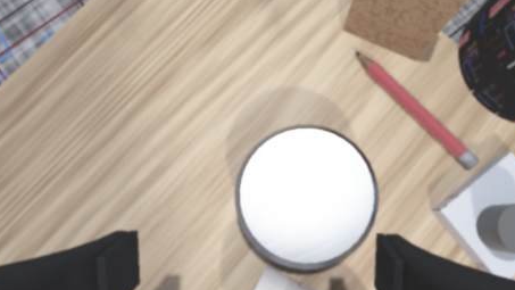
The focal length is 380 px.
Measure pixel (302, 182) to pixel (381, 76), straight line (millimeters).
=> 96 mm.
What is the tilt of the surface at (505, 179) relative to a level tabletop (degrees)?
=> 0°.
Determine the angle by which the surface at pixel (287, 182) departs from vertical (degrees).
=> 90°.
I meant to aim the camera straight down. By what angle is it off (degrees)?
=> 11°.
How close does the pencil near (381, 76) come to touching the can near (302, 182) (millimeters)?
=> 49 mm.
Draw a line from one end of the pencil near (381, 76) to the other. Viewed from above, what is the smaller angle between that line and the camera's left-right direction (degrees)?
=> 47°.
